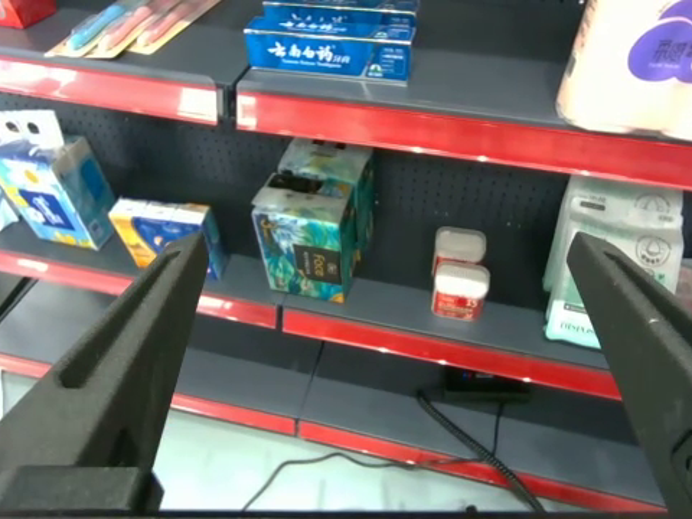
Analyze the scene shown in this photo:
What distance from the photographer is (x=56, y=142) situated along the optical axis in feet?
2.52

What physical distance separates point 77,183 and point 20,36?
0.823 feet

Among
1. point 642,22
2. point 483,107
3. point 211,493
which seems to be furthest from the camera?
point 211,493

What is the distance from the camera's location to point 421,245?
0.88 metres

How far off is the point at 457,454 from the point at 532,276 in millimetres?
416

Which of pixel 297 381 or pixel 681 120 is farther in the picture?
pixel 297 381

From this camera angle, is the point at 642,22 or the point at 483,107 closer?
the point at 642,22

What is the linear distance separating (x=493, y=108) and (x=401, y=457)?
0.79m

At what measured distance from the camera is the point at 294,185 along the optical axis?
70.1 centimetres

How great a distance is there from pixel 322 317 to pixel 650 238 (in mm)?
530

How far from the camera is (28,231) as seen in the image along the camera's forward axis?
869mm

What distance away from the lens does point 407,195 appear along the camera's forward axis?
0.91m

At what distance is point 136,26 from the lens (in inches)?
22.70

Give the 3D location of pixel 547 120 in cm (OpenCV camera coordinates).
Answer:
(19.7, -13.6, 45.8)

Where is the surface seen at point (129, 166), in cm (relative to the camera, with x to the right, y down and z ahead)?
(-44.6, -19.2, 99.1)

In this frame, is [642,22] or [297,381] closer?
[642,22]

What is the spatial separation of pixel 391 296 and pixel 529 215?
313mm

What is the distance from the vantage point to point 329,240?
0.68m

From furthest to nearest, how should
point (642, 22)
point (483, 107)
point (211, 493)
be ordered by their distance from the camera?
point (211, 493) → point (483, 107) → point (642, 22)

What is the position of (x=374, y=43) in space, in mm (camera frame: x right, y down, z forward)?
(30, -222, 489)

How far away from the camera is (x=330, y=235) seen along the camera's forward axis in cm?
67.4

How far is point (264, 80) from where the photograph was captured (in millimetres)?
510

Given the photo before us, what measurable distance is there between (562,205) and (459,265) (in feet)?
0.67
